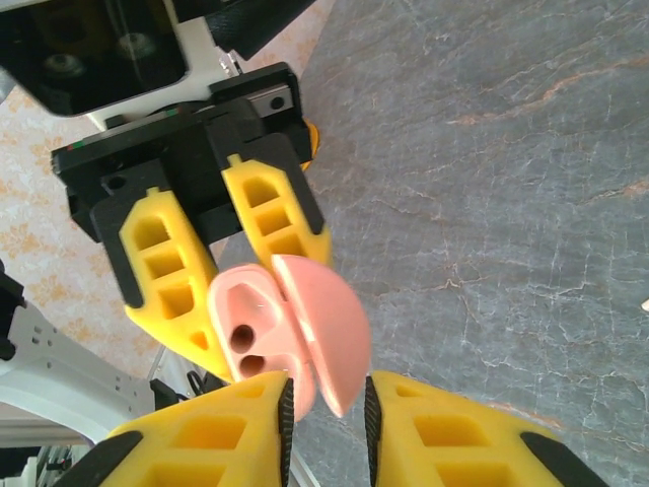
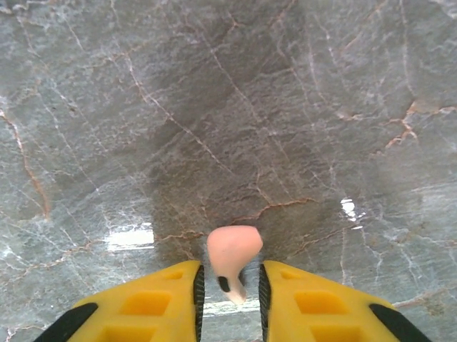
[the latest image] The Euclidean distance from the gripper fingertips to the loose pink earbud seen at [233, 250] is 1.3 cm.
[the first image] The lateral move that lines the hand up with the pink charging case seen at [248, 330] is 2.4 cm to the left.
